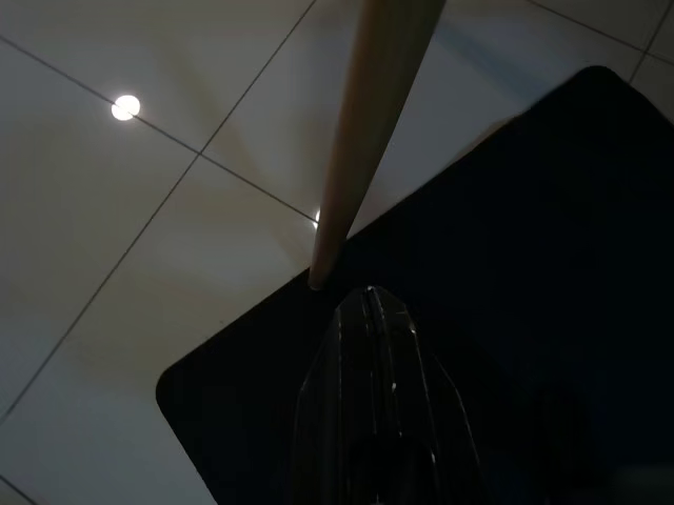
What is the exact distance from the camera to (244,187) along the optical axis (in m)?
0.711

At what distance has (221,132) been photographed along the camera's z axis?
0.736m

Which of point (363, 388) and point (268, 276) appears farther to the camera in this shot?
point (268, 276)

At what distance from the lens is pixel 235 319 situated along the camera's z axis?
0.638 meters

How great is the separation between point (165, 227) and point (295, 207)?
8.39 inches

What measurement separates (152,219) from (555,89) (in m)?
0.773

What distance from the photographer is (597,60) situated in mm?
814

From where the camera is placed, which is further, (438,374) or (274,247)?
(274,247)

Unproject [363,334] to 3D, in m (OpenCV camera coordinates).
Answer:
(0.005, 0.016, 0.086)

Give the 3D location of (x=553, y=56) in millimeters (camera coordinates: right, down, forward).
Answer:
(416, -388, 818)

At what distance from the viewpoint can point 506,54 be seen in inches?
32.19

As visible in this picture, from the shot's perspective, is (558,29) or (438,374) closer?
(438,374)

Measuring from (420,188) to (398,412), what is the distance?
0.685m

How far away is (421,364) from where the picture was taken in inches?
3.09

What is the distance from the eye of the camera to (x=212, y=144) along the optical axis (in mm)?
731

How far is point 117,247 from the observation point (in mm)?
677

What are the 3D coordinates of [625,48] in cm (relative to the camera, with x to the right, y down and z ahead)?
(55.7, -40.3, 82.0)

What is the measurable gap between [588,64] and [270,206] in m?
0.674

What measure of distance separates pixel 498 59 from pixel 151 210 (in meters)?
0.704

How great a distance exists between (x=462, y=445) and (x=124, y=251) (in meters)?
0.709

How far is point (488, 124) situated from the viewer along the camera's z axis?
2.540ft
